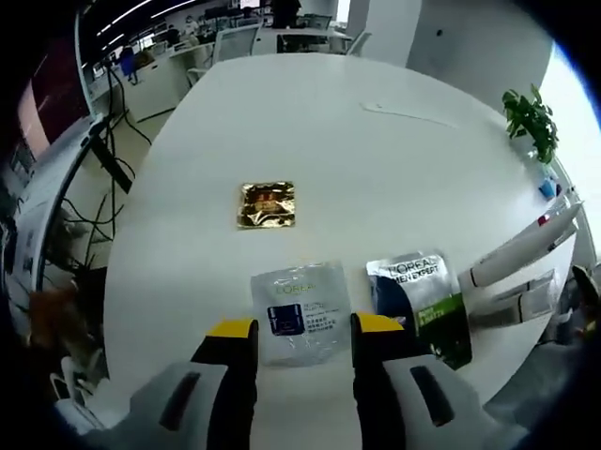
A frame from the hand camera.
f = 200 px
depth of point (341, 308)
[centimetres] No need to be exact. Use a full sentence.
Looking through the camera, point (341, 308) is about 11 centimetres away.

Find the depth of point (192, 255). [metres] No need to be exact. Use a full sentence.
Relative to the camera, point (192, 255) sits at a depth of 0.19 metres.

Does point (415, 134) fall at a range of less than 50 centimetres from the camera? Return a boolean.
true

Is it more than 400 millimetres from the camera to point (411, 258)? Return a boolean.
false

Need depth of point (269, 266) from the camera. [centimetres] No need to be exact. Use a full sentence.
Point (269, 266) sits 19 centimetres from the camera.

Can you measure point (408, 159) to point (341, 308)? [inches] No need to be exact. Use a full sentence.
The distance of point (408, 159) from point (341, 308) is about 11 inches.

